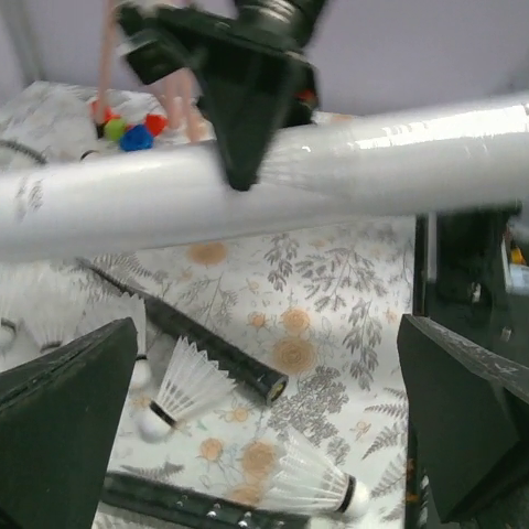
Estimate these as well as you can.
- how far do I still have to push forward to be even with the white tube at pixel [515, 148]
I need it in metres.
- Approximately 0.144 meters.
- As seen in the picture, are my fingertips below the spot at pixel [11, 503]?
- No.
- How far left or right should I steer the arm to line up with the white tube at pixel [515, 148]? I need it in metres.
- Right: 0.140 meters.
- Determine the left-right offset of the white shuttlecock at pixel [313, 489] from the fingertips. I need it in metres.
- Right: 0.032 meters.
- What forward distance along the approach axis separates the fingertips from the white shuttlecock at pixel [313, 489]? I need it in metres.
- Approximately 0.015 meters.
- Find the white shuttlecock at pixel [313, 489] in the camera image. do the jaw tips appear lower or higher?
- Higher.
